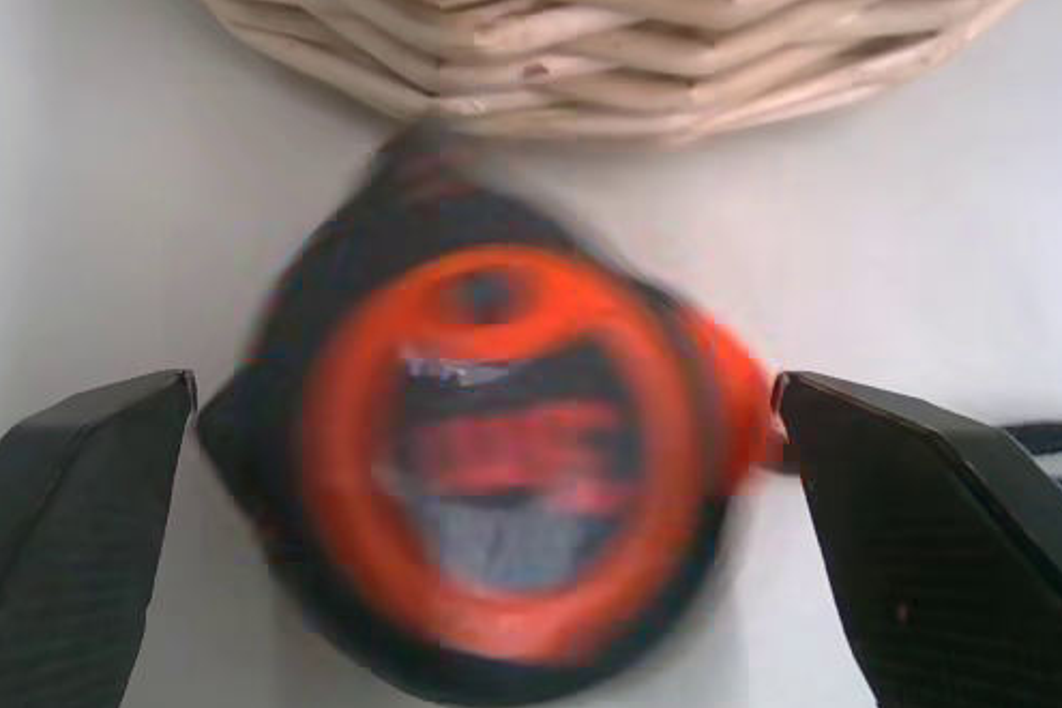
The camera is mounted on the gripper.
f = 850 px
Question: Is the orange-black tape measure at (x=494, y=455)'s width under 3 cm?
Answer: no

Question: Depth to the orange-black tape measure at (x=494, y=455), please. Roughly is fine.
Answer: 3 in

